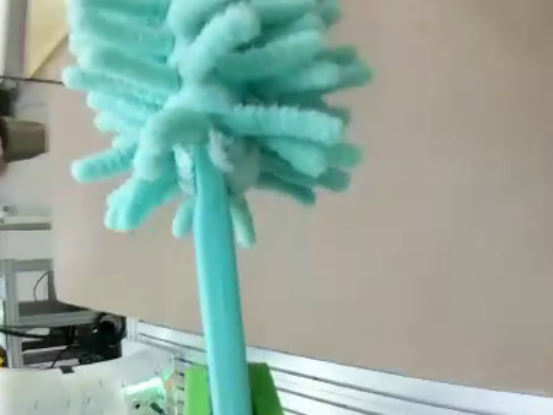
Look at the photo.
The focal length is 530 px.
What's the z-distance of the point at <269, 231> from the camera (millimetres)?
667
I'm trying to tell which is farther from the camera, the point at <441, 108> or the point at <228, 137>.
point at <441, 108>
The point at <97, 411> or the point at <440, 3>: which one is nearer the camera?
point at <440, 3>
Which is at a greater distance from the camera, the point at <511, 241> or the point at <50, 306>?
point at <50, 306>
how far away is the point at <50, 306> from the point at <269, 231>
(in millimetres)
1956
